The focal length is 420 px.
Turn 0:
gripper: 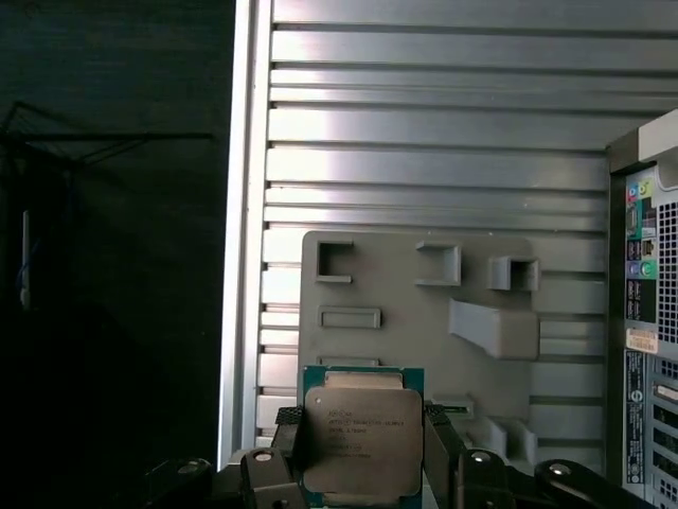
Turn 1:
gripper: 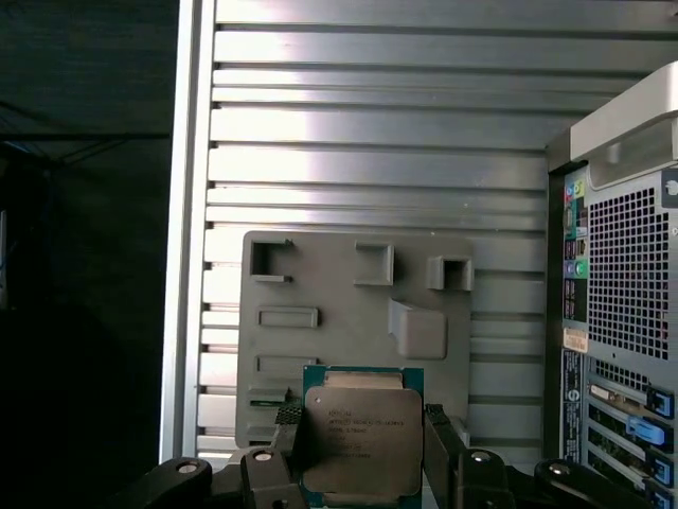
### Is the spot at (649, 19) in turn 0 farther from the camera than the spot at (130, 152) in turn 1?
No.

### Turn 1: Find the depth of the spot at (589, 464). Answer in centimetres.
36.8 cm.

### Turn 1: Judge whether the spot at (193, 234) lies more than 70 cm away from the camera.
No.

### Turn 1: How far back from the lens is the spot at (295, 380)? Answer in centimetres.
39.6 cm.

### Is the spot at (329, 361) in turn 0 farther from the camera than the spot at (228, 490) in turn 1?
Yes.

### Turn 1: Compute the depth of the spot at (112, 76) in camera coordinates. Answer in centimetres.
128.2 cm.

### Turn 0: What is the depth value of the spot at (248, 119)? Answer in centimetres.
41.5 cm.

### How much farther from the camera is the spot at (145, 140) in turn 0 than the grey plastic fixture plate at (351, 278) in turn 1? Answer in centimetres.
84.1 cm.

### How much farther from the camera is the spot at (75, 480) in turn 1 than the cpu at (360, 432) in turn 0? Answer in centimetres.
108.6 cm.

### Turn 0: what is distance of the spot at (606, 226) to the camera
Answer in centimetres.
39.2 cm.

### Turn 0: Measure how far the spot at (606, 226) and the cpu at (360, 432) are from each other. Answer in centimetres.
35.7 cm.

